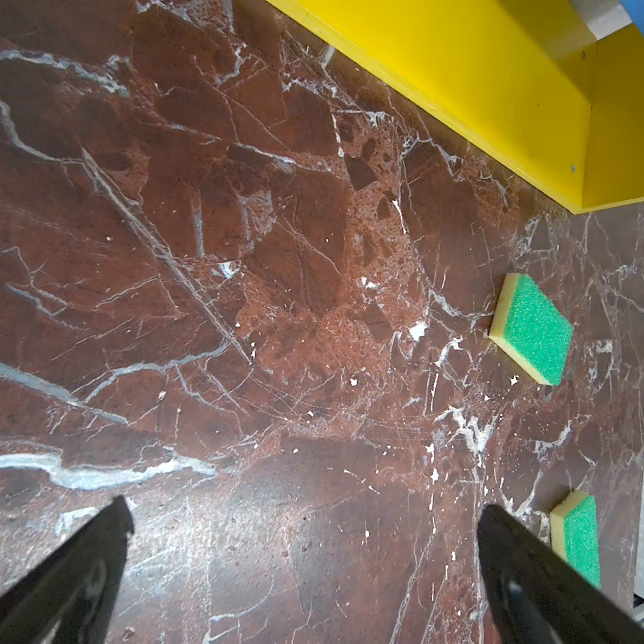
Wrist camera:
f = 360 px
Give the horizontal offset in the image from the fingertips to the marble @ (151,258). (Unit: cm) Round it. left: 8
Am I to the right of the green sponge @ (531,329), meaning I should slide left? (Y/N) N.
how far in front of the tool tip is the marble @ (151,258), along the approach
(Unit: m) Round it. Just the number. 0.13
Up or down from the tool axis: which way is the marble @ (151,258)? up
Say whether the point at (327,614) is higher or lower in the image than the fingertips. Lower.
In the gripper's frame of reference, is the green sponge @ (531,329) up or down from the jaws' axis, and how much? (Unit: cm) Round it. down: 8
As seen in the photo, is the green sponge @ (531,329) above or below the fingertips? Above.
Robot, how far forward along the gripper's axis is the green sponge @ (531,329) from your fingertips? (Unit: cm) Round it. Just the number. 26
